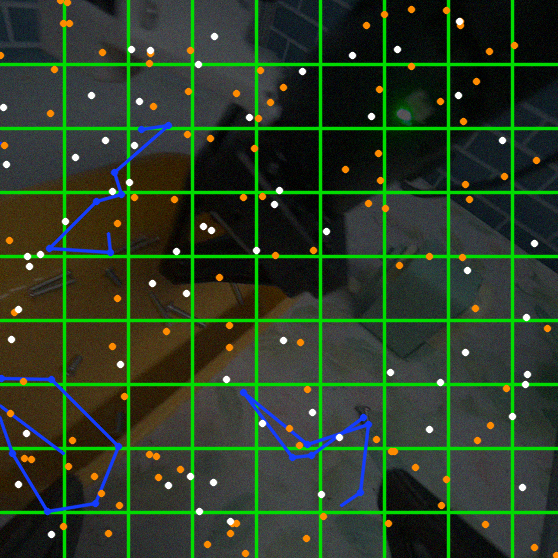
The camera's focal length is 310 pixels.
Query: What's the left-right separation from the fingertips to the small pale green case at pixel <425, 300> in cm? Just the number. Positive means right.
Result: 15.3
